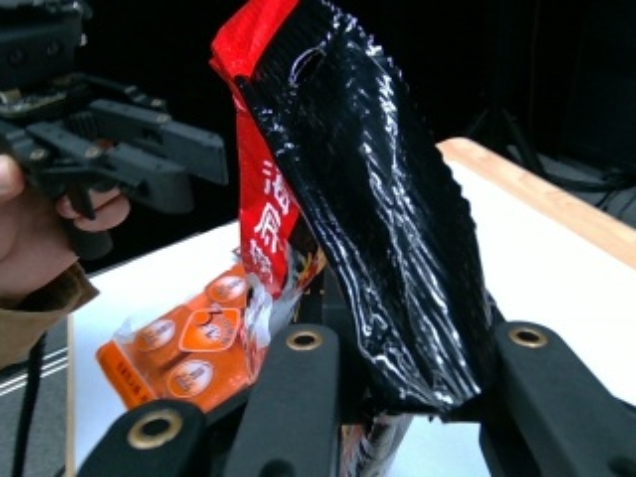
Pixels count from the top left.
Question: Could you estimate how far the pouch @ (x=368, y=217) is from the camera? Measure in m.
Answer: 0.073

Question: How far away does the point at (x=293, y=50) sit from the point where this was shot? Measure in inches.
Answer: 3.5

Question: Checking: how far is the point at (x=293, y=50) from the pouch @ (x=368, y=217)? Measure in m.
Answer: 0.041

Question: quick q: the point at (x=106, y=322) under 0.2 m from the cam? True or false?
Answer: false

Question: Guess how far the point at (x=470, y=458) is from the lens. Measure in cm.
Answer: 29.5

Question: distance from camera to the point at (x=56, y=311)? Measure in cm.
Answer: 33.2

